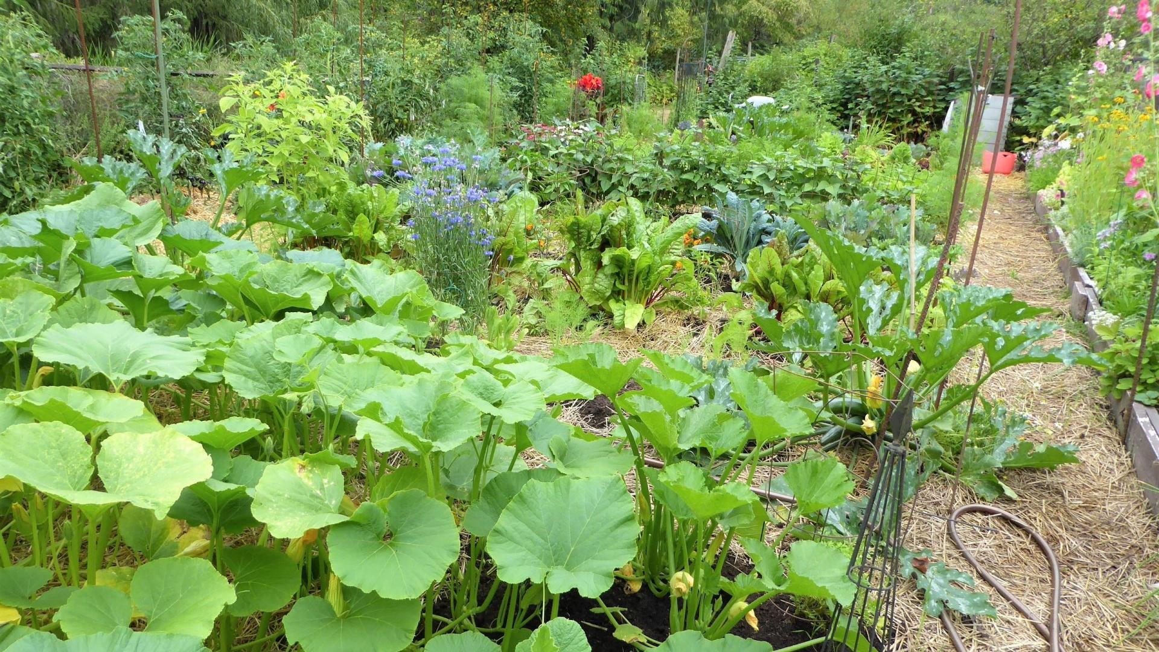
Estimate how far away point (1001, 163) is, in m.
7.980
